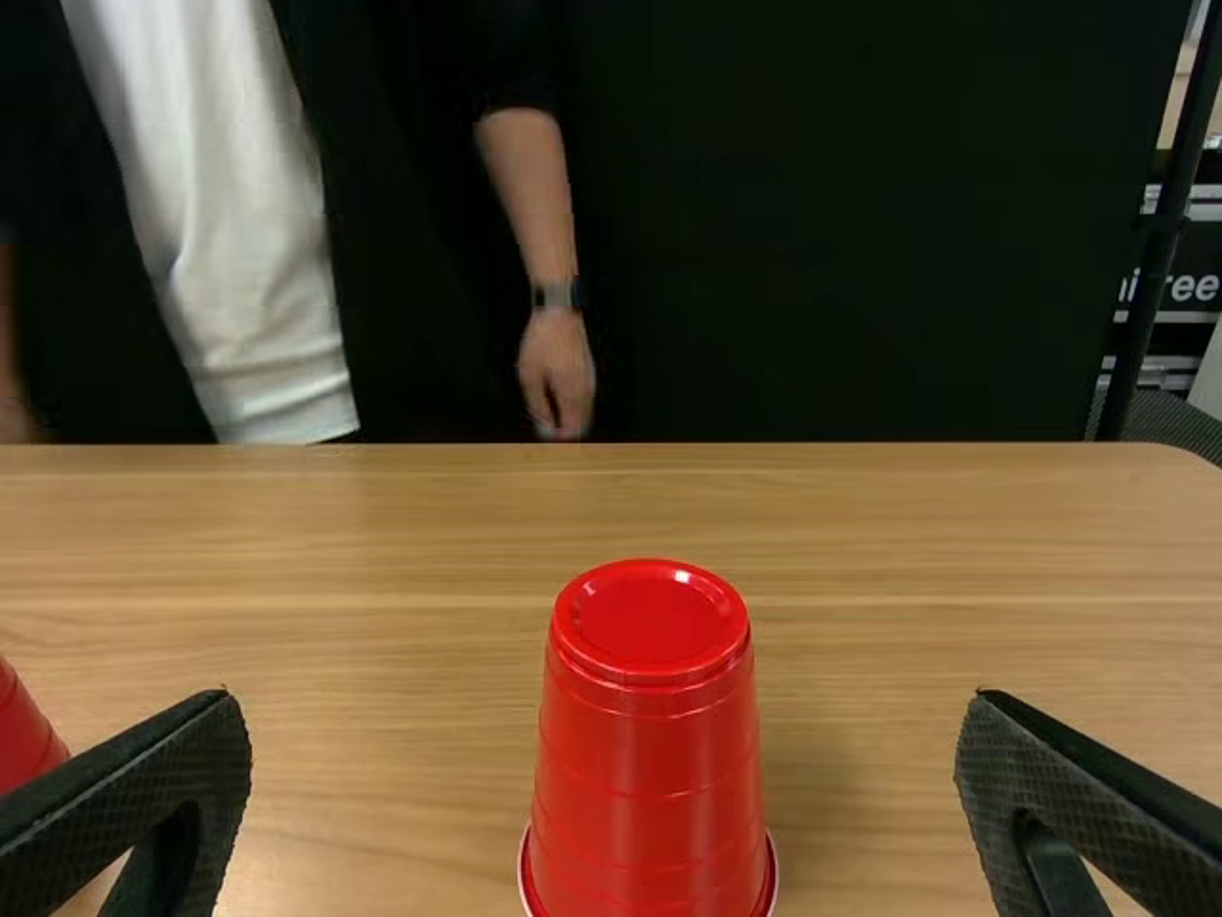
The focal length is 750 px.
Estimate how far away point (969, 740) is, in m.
0.092
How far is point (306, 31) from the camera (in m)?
0.564
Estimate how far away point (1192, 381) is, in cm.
206.4
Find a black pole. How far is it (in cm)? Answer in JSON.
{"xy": [1148, 310], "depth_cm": 94.6}
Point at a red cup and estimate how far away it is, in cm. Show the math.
Position in the image: (646, 812)
Endpoints: (539, 738), (757, 738)
Span in pixels = 757 - 539 = 218 px
Real span ≈ 6.8 cm
Distance = focal length × real span / span in pixels = 750 × 6.8 / 218 = 23.4 cm
